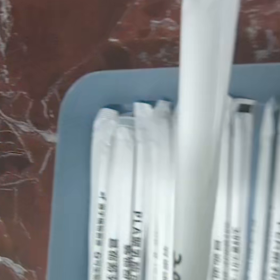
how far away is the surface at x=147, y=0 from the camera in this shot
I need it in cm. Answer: 26.4 centimetres or so.
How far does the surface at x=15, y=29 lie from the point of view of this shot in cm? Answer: Maybe 32.2 centimetres.
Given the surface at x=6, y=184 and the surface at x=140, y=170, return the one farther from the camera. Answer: I think the surface at x=6, y=184.
